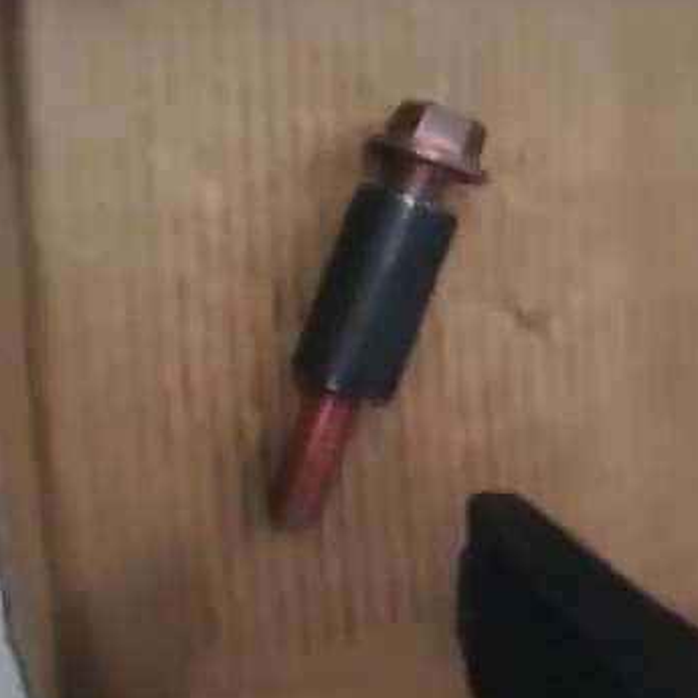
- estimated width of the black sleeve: 1.7cm
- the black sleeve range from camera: 15.7cm
